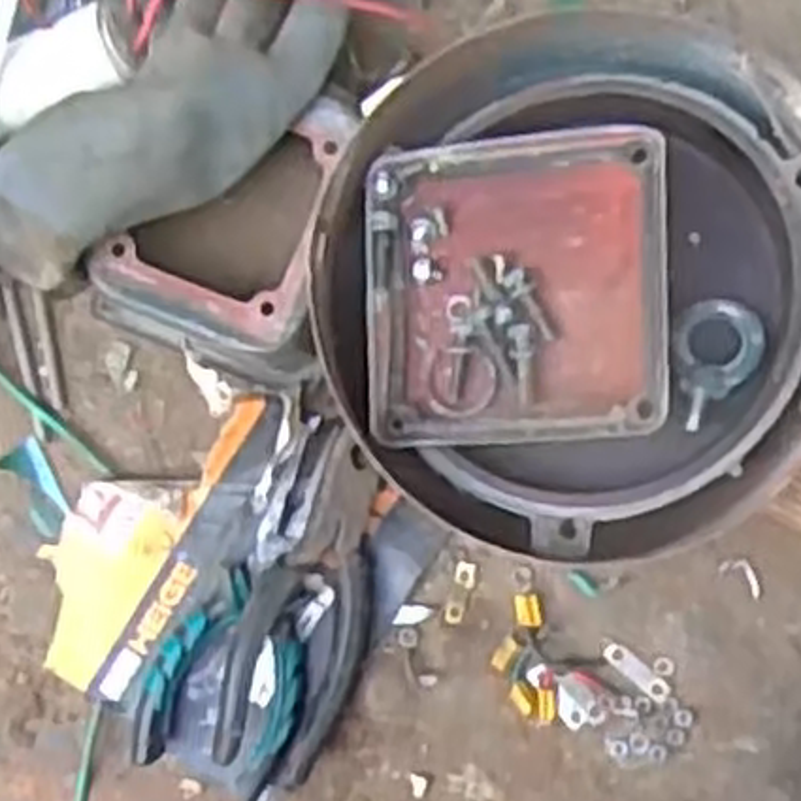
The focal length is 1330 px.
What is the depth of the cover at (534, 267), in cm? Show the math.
Edge pixels: (515, 135), (515, 443)
Actual size: about 11.2 cm
Apparent size = 443 - 135 = 308 px
Distance = focal length * actual size / apparent size = 1330 * 11.2 / 308 = 48.4 cm
